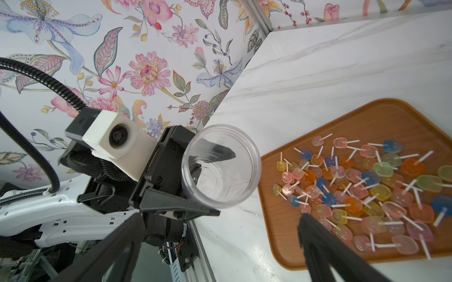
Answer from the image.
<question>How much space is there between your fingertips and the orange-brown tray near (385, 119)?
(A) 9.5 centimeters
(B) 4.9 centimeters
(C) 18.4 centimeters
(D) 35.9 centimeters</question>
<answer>(D) 35.9 centimeters</answer>
